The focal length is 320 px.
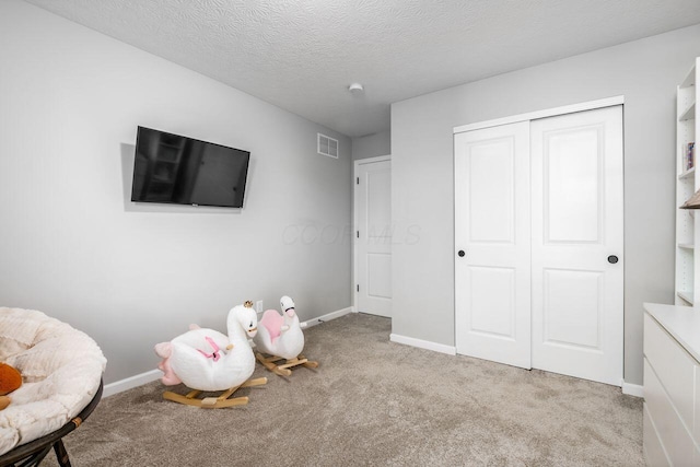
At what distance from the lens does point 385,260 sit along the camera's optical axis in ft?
13.8

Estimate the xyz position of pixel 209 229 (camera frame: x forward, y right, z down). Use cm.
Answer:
(278, -122, -4)

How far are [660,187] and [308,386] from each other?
9.01 ft

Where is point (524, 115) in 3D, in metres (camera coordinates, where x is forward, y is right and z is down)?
(2.58, 1.41, -0.95)

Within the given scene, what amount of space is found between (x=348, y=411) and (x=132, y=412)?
4.35 feet

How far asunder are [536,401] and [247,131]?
3202mm

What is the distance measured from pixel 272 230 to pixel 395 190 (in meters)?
1.34

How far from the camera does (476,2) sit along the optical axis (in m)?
1.85

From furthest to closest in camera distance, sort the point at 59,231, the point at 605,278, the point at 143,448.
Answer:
1. the point at 605,278
2. the point at 59,231
3. the point at 143,448

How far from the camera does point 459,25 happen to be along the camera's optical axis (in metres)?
2.05

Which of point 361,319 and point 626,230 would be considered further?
point 361,319

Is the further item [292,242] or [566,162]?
[292,242]

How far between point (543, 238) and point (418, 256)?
106 cm

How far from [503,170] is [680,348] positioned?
5.97 ft

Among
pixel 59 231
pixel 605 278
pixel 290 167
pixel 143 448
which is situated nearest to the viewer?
pixel 143 448

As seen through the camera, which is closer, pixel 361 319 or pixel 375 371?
pixel 375 371

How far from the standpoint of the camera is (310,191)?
3816 millimetres

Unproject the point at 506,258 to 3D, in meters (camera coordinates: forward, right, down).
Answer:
(2.69, 1.32, 0.21)

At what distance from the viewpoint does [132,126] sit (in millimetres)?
2285

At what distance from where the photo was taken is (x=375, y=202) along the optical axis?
4.28 m

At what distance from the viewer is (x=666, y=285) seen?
2.09 meters

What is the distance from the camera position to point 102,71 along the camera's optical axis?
7.02 ft

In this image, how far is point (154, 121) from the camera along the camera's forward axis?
94.7 inches
